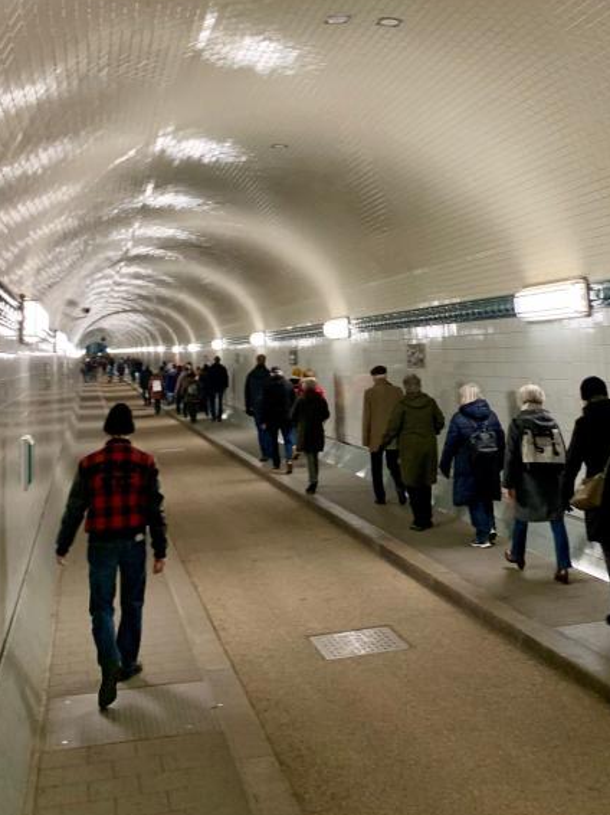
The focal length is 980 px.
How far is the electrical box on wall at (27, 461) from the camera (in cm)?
696.1
